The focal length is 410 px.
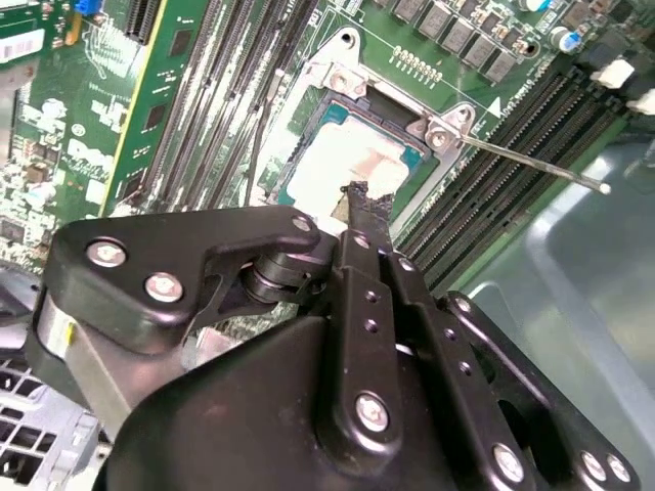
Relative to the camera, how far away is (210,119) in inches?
6.57

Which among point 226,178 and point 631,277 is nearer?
point 631,277

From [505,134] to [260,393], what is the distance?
0.491 feet

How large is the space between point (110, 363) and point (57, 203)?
0.166 meters

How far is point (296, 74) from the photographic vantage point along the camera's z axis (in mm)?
157

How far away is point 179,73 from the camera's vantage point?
150 mm

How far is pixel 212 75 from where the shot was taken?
15.7 cm

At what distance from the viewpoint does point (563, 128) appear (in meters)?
0.165

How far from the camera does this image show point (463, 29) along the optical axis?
0.466 feet

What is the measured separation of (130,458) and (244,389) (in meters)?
0.018

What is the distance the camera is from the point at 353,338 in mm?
76

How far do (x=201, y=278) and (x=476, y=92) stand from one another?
0.446 feet

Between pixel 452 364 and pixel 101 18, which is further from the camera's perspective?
pixel 101 18

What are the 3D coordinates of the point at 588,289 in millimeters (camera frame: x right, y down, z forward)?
(104, 18, 158)

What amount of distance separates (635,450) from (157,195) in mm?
201

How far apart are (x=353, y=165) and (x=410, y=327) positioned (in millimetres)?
91

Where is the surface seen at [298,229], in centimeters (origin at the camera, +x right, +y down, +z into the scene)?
(-0.7, -0.4, 11.0)

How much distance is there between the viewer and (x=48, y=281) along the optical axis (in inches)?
2.71

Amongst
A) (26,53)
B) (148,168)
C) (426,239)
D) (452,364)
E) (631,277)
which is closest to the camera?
(452,364)

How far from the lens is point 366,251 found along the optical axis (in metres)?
0.118

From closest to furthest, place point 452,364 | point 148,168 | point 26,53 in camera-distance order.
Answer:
point 452,364 → point 26,53 → point 148,168

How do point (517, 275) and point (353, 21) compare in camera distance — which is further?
point (517, 275)

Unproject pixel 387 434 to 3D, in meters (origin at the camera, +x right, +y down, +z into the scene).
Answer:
(0.009, 0.028, 0.060)
